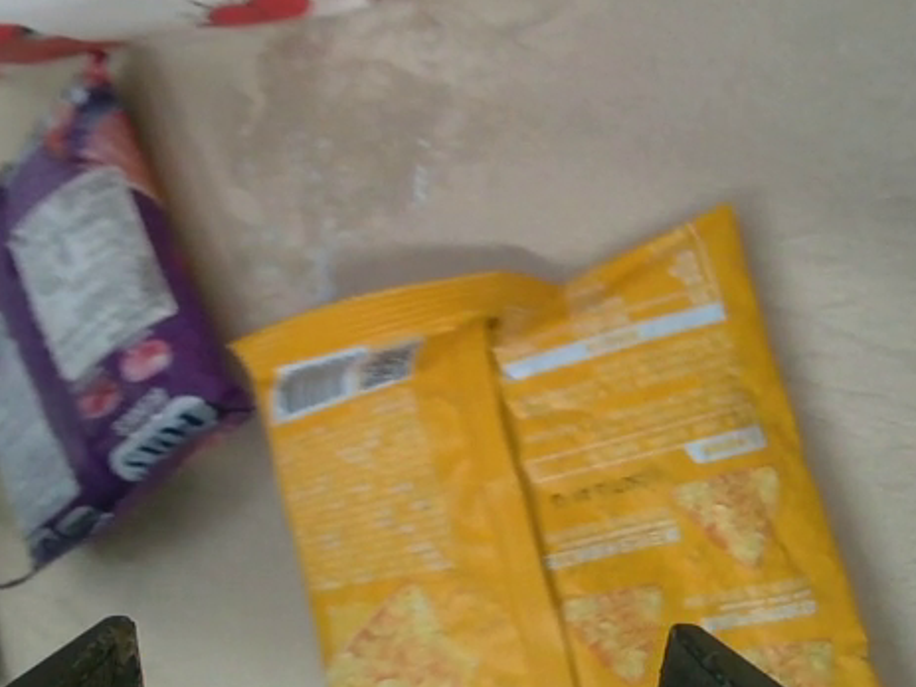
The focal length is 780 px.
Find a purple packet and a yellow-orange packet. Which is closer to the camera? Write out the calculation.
Purple packet: pixel (93, 355), depth ≈ 25.0 cm
Yellow-orange packet: pixel (657, 438), depth ≈ 16.1 cm
Depths: 16.1 < 25.0
Closer to the camera: yellow-orange packet
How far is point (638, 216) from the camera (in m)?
0.18
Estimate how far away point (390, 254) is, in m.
0.22
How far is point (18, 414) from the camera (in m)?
0.28
